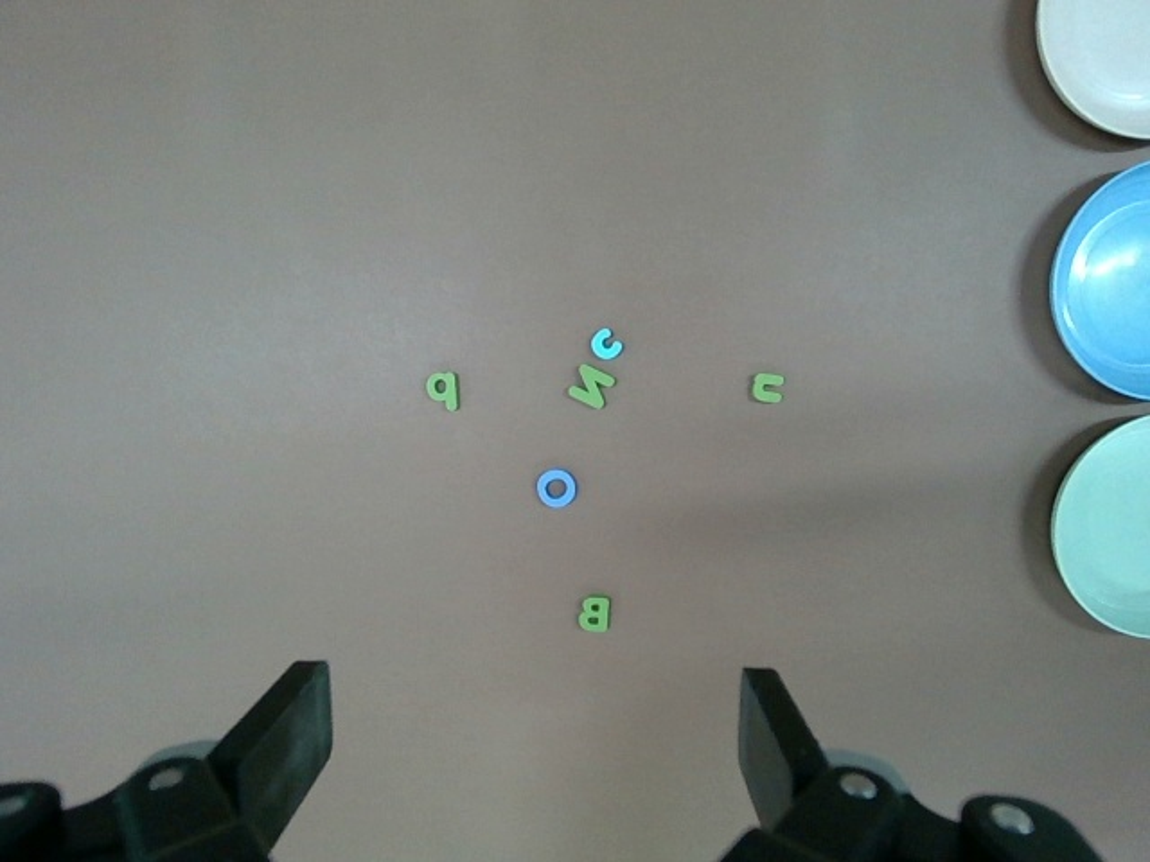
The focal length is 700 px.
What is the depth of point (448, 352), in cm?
59.9
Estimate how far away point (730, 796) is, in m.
0.64
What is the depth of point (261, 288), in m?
0.59
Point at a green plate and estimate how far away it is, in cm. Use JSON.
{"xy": [1113, 525], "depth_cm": 61.0}
